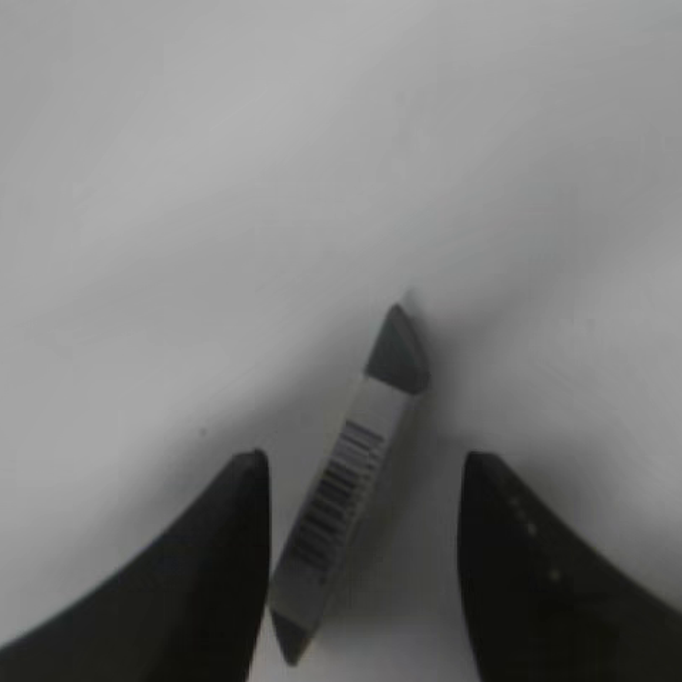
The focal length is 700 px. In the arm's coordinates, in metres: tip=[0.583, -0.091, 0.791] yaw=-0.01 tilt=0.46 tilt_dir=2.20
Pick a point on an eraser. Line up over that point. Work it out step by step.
Eraser: pixel (349, 491)
Where the gripper would land: (363, 521)
Offset right in the image ≈ -0.002 m
Offset up in the image ≈ 0.005 m
Image right, in the arm's axes = (cos(yaw), sin(yaw)) = (cos(-0.01), sin(-0.01)) = (1.000, -0.010)
Image up, in the arm's axes = (-sin(yaw), cos(yaw)) = (0.010, 1.000)
Move = offset right · image right + offset up · image up = -0.002 · (1.000, -0.010) + 0.005 · (0.010, 1.000) = (-0.002, 0.005) m
Goal = tip + move = (0.583, -0.091) + (-0.002, 0.005) = (0.581, -0.086) m
Distance to move = √((-0.002)² + 0.005²) = 0.005 m
Already lined up (within 0.02 m)? 0.005 < 0.02, so yes
